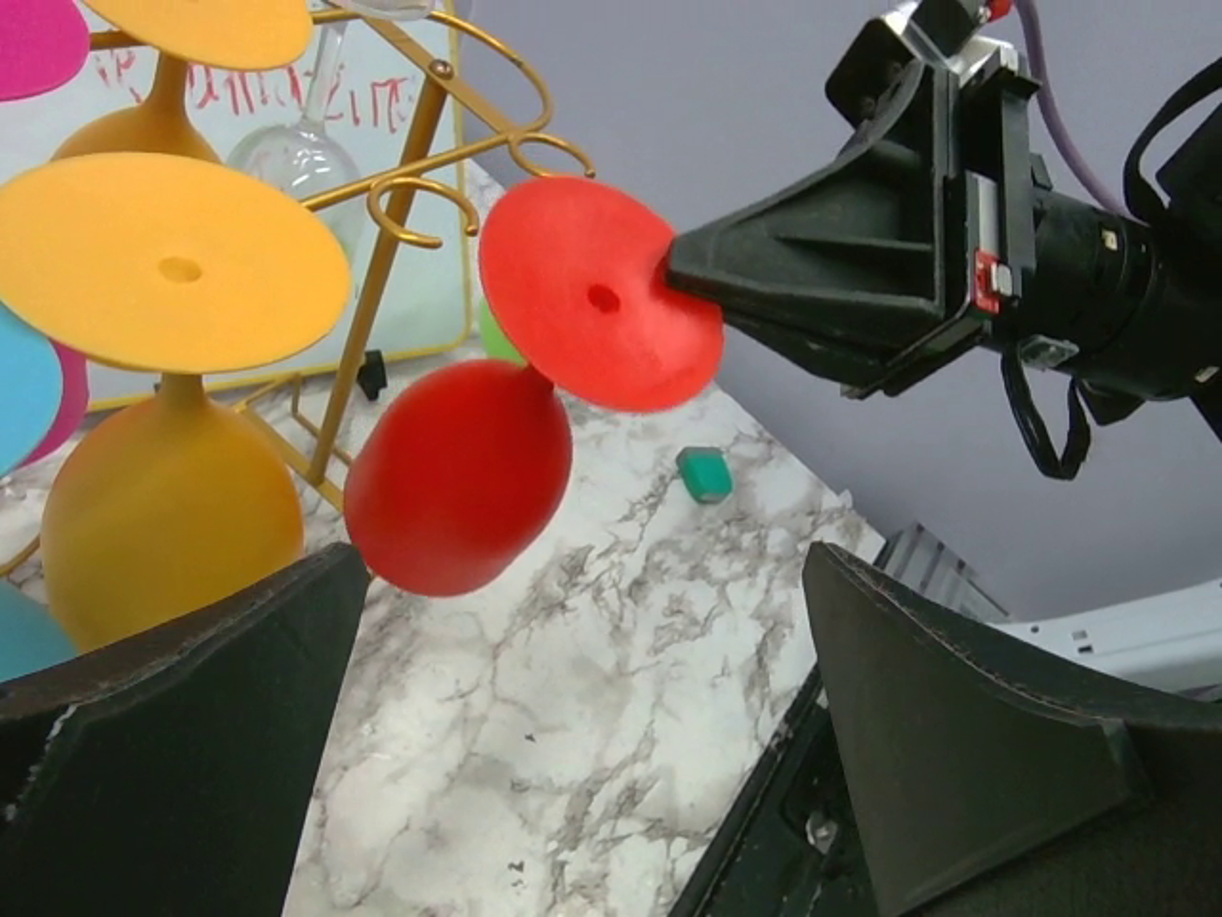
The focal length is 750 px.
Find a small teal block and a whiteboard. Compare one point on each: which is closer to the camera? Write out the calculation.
Small teal block: at (707, 476), depth ≈ 71.1 cm
Whiteboard: at (375, 90), depth ≈ 54.5 cm
Comparison: 54.5 < 71.1
Closer: whiteboard
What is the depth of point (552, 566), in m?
0.592
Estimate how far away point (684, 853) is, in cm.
50.1
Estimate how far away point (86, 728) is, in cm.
7.1
